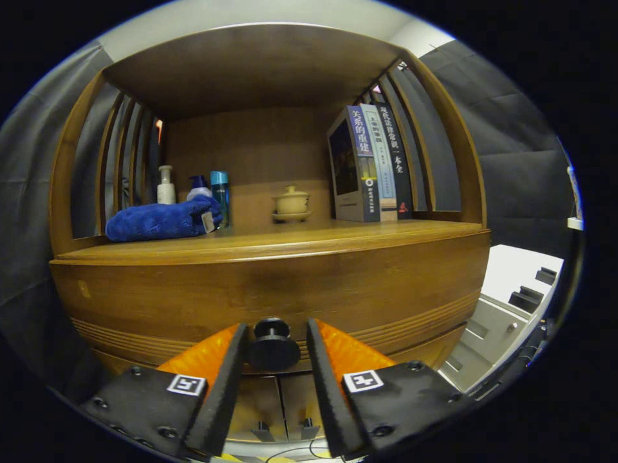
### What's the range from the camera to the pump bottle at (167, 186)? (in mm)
That's 414 millimetres.

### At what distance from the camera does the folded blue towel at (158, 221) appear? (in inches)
That's 9.3 inches.

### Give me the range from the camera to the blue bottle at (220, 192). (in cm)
The camera is 43.7 centimetres from the blue bottle at (220, 192).

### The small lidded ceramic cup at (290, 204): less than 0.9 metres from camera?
yes

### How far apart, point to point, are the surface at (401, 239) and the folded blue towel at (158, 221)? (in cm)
Roughly 29.7 centimetres in a straight line.

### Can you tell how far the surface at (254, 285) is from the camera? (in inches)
6.1 inches or so.

